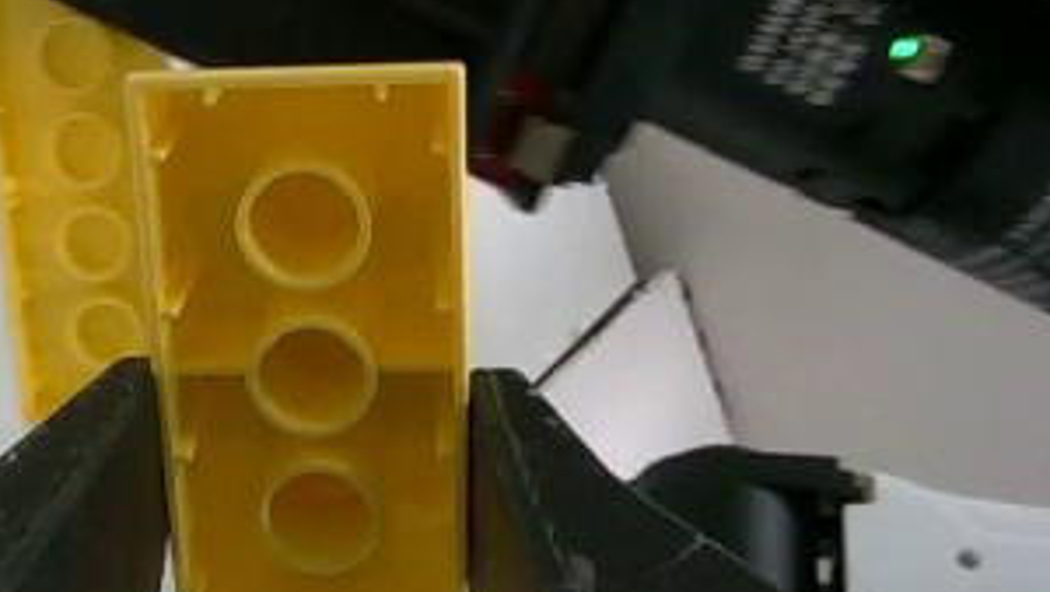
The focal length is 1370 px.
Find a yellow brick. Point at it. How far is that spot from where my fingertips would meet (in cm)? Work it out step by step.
Where the fingertips would meet: at (339, 393), depth ≈ 14.9 cm
Yellow brick: at (309, 306), depth ≈ 13.8 cm
Ahead = object depth − fingertip depth = 13.8 − 14.9 = -1.1 cm
Right of the fingertips ≈ -0.3 cm
Down from the fingertips ≈ -1.0 cm
Distance = √(ahead² + right² + down²) = √((-1.1)² + (-0.3)² + (-1.0)²) = 1.5 cm
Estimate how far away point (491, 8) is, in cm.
21.2
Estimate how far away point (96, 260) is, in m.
0.227
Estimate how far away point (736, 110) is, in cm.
22.8
